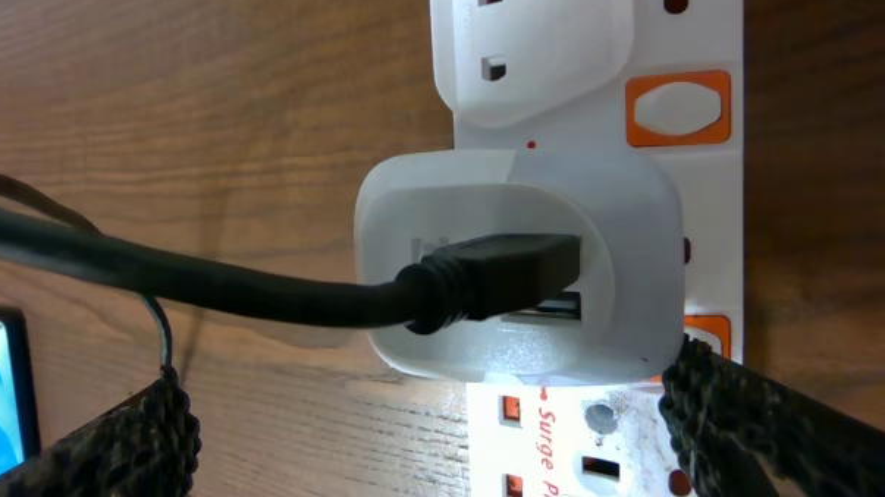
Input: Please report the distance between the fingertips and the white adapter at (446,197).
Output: About 4.2 cm.
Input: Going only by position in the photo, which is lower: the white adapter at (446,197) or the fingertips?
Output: The fingertips.
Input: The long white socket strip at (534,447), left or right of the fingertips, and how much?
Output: 3.2 cm to the right.
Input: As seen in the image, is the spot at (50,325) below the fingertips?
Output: No.
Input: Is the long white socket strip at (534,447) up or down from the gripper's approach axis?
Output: Down.
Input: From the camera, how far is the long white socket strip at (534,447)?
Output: About 12.3 cm.
